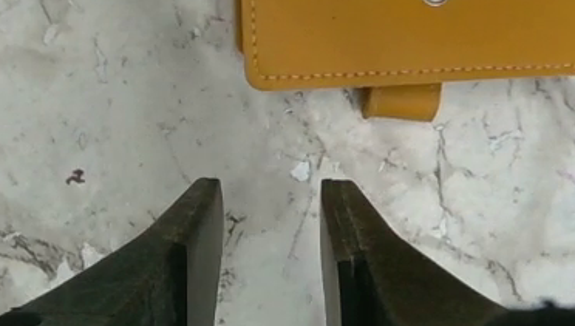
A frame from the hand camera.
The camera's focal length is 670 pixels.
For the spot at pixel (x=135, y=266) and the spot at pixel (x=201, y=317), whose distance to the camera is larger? the spot at pixel (x=201, y=317)
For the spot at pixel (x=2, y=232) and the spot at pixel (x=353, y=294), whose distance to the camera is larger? the spot at pixel (x=2, y=232)
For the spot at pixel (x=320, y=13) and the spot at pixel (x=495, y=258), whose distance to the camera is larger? the spot at pixel (x=495, y=258)
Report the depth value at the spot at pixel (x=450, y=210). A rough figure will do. 216 millimeters
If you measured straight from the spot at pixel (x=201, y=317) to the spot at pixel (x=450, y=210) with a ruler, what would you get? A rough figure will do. 120 millimeters
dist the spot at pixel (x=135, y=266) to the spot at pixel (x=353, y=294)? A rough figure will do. 30 millimeters
